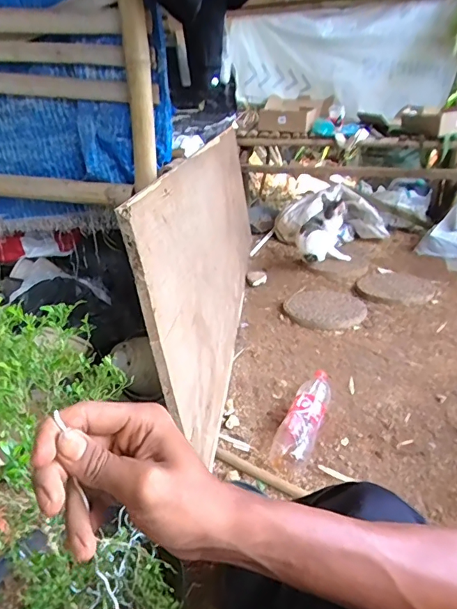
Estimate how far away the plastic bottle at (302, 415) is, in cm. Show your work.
Edges: (320, 370), (282, 473)
True size ≈ 27.1 cm
Size in the image = sqrt((320 - 282)^2 + (473 - 370)^2) = 110 px
Focal length ≈ 460 px
Distance from the camera = focal length * true size / size in the image = 460 * 27.1 / 110 = 113.3 cm
